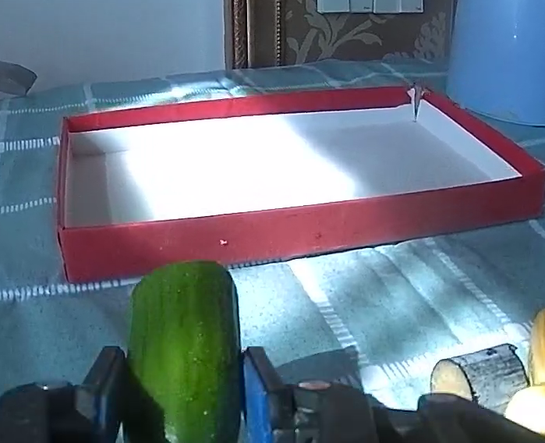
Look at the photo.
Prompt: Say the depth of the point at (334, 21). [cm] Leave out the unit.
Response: 76.9

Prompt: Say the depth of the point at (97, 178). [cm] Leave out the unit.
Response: 39.0

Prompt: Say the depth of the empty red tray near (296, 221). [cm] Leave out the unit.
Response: 31.2

